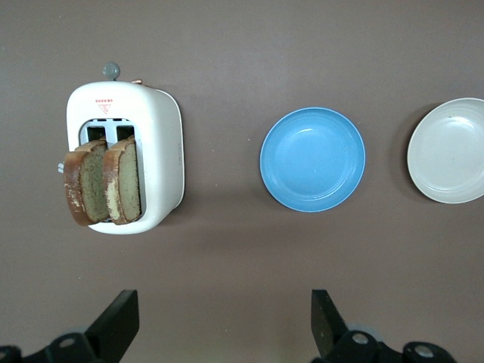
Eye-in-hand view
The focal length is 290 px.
**Question:** If the gripper wants to line up with the blue plate at x=313, y=149, which way should it move laterally?
**Answer:** right

**Question:** Given the fingertips' 60 cm straight-line range, does the bread slice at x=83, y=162 lie out of range? Answer yes or no.
**Answer:** no

**Question:** Avoiding the blue plate at x=313, y=149: gripper up or down in frame?
**Answer:** down

**Question:** Moving the gripper 93 cm ahead, are its fingertips left short of the blue plate at x=313, y=149? Answer yes or no.
**Answer:** no

